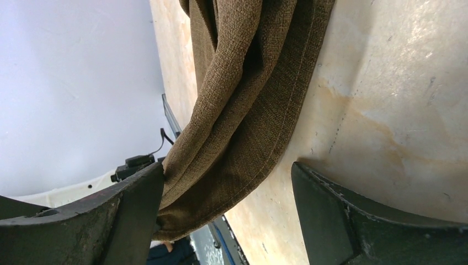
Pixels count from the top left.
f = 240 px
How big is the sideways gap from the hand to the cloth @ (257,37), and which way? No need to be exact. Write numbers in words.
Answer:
Right fifteen millimetres.
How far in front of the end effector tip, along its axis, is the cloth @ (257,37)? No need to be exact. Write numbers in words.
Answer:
Twenty-five millimetres.
